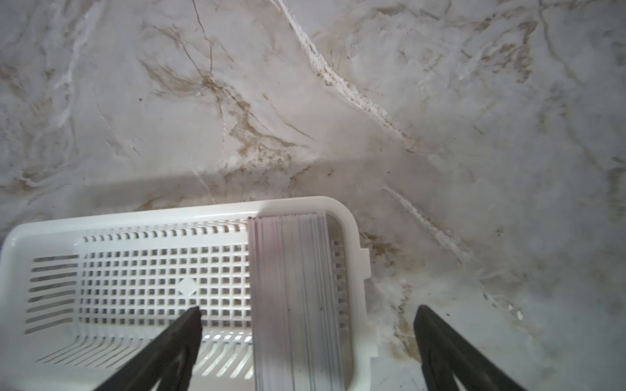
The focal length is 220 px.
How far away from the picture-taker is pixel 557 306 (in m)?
0.13

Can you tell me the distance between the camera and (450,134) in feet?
0.50

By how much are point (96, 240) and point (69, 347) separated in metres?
0.09

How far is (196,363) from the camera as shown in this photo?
15.0 centimetres

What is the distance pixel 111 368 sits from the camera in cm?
15.2

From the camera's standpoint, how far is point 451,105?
15.6 centimetres

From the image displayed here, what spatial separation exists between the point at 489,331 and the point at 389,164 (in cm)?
11.4

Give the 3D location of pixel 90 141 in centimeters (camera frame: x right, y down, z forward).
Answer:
(-22.0, -5.0, 22.1)

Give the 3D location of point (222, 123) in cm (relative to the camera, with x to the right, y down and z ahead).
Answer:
(-7.6, -5.8, 19.3)

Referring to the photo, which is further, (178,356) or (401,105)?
(401,105)

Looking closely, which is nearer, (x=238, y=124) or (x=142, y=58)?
(x=238, y=124)

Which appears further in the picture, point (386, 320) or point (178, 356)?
point (386, 320)

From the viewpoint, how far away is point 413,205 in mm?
152

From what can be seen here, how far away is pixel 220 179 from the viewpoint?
0.19m

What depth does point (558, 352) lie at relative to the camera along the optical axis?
0.414 feet

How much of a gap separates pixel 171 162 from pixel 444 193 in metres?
0.22

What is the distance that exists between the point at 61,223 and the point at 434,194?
0.889 feet
